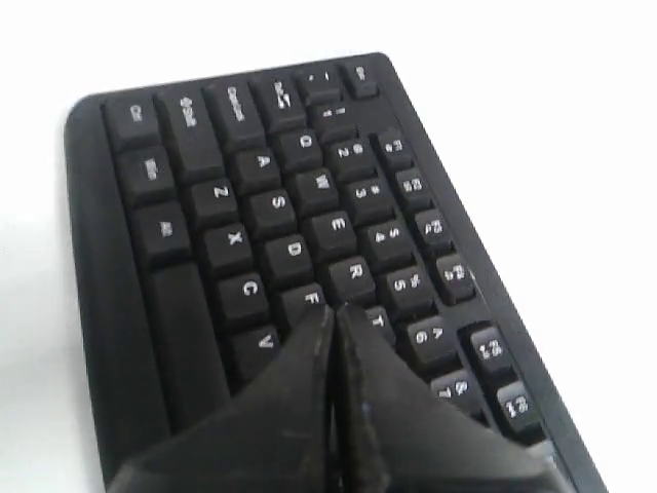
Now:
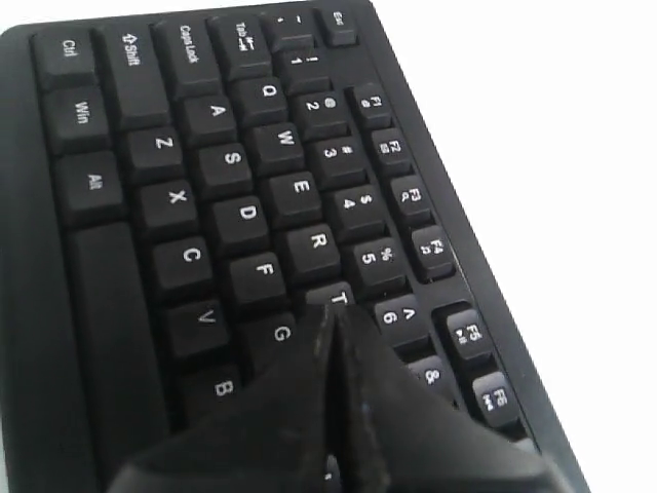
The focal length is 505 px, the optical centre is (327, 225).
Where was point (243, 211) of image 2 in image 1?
[291, 248]
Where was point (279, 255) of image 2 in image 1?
[323, 285]
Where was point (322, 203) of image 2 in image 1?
[357, 238]
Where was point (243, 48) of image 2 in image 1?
[282, 105]
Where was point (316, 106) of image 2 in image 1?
[346, 152]
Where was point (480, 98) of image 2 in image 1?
[489, 133]
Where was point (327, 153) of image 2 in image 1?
[359, 193]
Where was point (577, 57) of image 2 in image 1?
[576, 90]
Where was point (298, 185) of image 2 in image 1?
[335, 223]
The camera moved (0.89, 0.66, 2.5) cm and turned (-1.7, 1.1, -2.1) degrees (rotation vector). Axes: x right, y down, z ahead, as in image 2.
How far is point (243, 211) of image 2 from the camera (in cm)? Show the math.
Same point in image 1: (291, 248)
Lens distortion: small
With the camera's turn undone = (291, 248) rotated by (1.7, -1.1, 2.1) degrees = (281, 232)
Parallax in x = 281 - 243 = 38 px
Pixels from centre = 281 - 327 = -46 px
Depth = (focal length * move right - pixels from centre * move ahead) / parallax = (505 * 0.89 - (-46) * 2.5) / 38 = (449.45 - (-115)) / 38 = 564.45 / 38 = 14.9 cm
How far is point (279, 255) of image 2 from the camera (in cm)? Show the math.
Same point in image 1: (323, 285)
Lens distortion: small
With the camera's turn undone = (323, 285) rotated by (1.7, -1.1, 2.1) degrees = (311, 270)
Parallax in x = 311 - 279 = 32 px
Pixels from centre = 311 - 327 = -16 px
Depth = (focal length * move right - pixels from centre * move ahead) / parallax = (505 * 0.89 - (-16) * 2.5) / 32 = (449.45 - (-40)) / 32 = 489.45 / 32 = 15.3 cm
